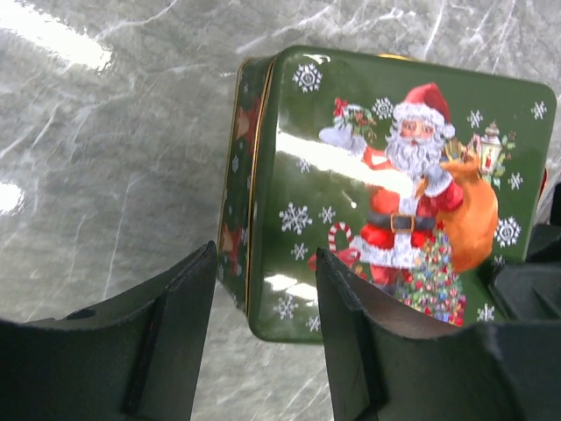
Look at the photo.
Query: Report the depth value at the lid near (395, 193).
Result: 191 mm.
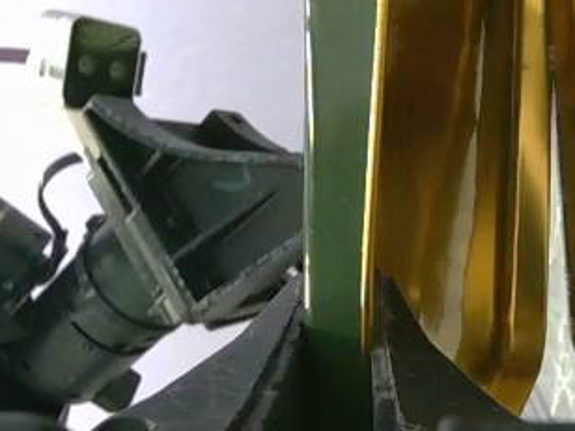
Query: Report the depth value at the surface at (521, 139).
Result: 219 mm.
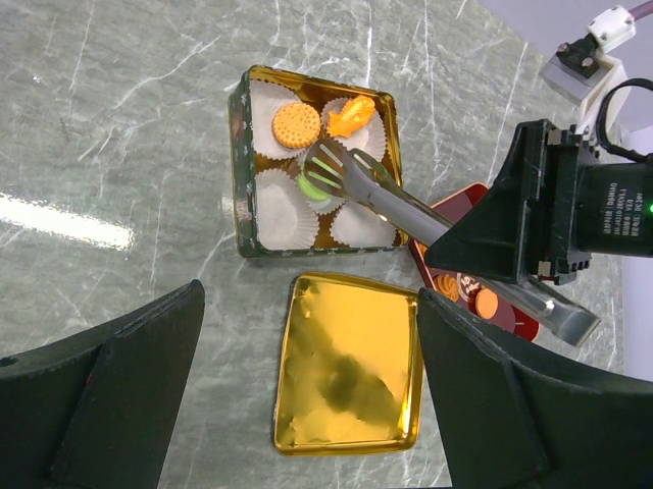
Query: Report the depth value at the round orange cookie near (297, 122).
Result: 400 mm.
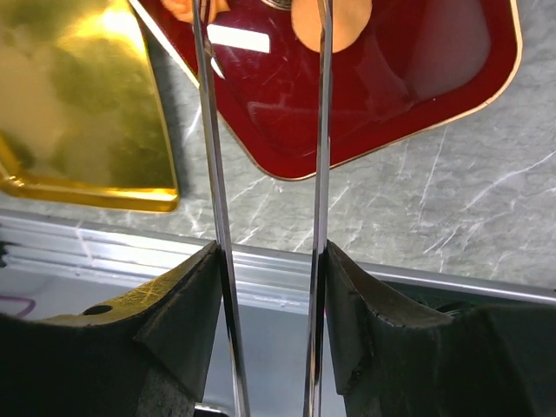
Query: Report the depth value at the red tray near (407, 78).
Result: 207 mm.
